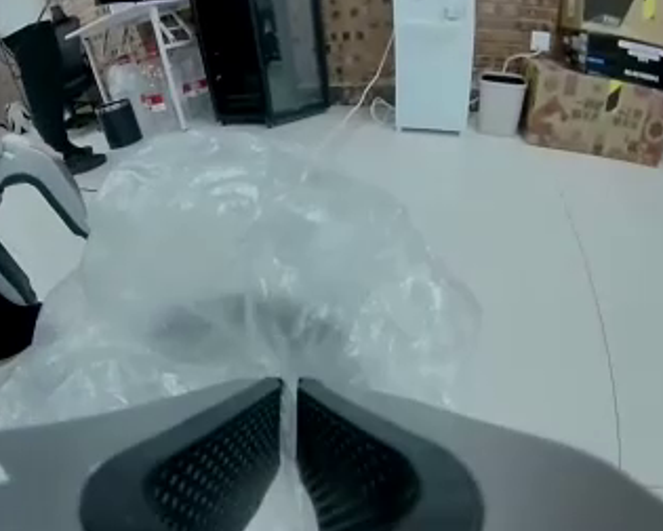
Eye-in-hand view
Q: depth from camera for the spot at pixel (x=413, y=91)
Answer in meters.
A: About 1.19 m.
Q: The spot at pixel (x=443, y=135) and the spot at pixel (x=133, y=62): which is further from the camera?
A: The spot at pixel (x=133, y=62).
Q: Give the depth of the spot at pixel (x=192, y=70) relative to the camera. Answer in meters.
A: About 1.61 m.
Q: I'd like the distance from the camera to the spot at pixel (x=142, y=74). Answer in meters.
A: About 1.49 m.
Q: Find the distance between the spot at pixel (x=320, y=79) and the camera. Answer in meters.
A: About 1.56 m.
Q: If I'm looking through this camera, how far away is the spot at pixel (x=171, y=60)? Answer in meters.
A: About 1.47 m.
